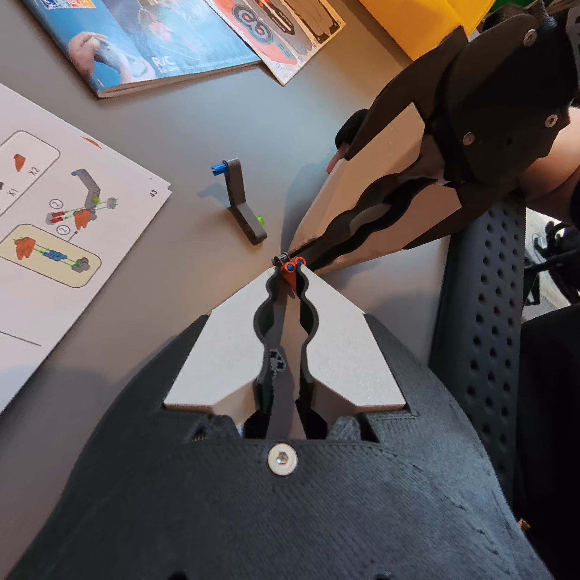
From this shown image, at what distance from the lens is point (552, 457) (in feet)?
0.659

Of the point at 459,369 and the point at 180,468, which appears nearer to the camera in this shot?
the point at 180,468

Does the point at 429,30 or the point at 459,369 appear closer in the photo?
the point at 459,369

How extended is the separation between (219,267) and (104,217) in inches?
2.45

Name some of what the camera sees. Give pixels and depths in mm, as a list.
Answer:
- bent grey beam (240, 204): 154 mm
- grey table (188, 141): 154 mm
- black perforated chair (480, 314): 220 mm

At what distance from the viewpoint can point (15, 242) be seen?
0.109 m

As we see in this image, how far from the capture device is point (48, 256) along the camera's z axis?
0.113 m

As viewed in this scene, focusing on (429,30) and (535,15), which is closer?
(535,15)

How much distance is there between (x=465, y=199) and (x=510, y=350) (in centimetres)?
17.3

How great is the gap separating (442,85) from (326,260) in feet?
0.344

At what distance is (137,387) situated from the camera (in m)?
0.069

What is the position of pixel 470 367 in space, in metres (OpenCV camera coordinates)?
(0.154, 0.066, 0.207)

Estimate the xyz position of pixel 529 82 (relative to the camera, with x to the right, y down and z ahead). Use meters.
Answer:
(0.117, -0.102, 0.119)

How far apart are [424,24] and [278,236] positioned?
0.979ft

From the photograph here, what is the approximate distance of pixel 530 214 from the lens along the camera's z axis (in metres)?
2.007

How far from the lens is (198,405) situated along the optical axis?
0.064 meters

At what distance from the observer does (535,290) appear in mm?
1540

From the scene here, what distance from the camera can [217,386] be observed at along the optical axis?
0.069 meters
